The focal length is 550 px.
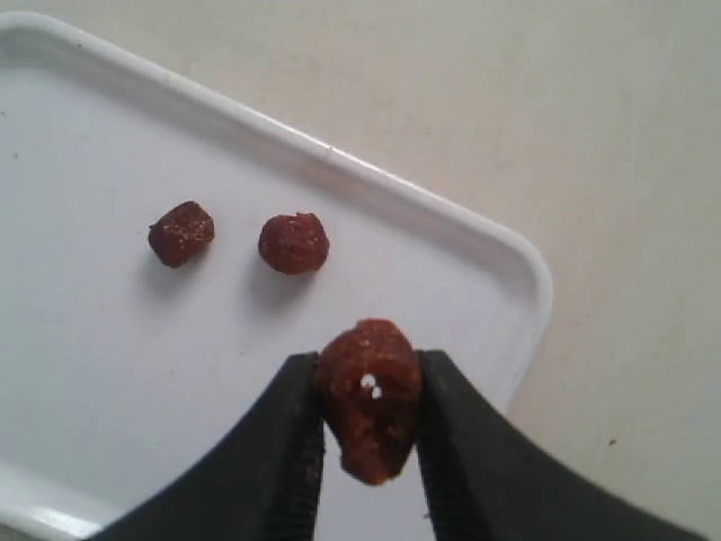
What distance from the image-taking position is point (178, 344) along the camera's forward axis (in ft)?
0.776

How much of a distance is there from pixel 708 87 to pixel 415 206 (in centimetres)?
14.0

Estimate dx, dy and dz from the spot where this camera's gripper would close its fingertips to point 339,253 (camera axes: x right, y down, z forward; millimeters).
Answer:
(-10, -28, 119)

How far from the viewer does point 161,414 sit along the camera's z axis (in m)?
0.238

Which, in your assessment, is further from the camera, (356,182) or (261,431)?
(356,182)

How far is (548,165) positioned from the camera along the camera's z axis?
0.244 metres

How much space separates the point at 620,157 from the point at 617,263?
0.154 feet

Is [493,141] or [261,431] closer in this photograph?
[261,431]

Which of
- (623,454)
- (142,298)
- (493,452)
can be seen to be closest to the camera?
(493,452)

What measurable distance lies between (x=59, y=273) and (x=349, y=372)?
0.588ft

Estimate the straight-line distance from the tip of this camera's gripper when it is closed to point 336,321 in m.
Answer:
0.122

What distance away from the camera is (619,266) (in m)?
0.250

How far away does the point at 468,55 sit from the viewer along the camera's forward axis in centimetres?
23.7

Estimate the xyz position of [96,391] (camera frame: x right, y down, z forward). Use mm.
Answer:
(-110, 62, 235)

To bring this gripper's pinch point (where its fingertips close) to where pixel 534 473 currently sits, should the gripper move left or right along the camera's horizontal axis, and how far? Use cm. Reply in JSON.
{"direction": "right", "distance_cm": 2.1}

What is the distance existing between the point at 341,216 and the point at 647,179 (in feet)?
0.447

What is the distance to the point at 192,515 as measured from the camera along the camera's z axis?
0.064m

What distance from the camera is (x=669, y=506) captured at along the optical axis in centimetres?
26.1

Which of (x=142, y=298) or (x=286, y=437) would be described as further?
(x=142, y=298)

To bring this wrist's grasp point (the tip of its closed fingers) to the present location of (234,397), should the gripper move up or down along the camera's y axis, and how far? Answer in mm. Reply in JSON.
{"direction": "down", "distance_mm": 34}

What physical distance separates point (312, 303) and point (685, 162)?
0.176 meters

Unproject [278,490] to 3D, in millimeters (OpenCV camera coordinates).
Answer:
(-10, 31, 72)

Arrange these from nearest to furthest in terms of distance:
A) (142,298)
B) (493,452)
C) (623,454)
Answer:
1. (493,452)
2. (142,298)
3. (623,454)

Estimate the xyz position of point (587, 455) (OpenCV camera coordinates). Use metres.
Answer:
(0.105, 0.096, 0.256)

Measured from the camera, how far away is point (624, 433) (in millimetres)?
257

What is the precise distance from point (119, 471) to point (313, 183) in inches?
5.83

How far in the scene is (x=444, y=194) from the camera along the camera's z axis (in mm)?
241
